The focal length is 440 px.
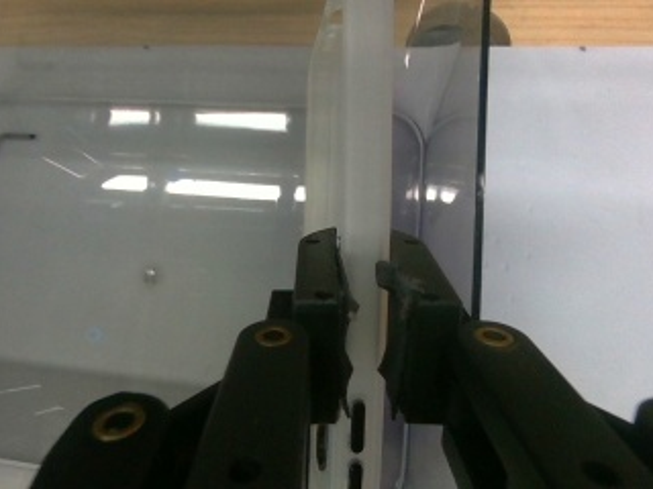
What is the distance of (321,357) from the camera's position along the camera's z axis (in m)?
0.08

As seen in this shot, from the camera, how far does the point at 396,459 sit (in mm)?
166

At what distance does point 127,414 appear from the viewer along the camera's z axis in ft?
0.20

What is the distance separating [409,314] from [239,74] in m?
0.17

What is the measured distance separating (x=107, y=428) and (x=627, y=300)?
0.602 ft

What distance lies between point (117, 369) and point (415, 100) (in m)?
0.17

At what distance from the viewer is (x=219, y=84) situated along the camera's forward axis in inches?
8.05

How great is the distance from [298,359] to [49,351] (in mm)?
170

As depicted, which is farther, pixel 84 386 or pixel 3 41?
pixel 3 41

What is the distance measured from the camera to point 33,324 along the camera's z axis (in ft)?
0.63

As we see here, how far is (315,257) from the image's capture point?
0.10m

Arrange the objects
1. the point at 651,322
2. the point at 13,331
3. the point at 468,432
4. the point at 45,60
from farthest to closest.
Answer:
the point at 45,60
the point at 13,331
the point at 651,322
the point at 468,432

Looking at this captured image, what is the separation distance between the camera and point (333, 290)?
0.270 ft

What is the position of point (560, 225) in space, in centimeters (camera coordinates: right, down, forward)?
(9.3, -0.8, 17.9)

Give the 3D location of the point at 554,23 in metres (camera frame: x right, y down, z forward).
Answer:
(0.110, -0.107, 0.216)

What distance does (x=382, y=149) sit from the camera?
91 mm

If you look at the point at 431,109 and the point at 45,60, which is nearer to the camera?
the point at 431,109
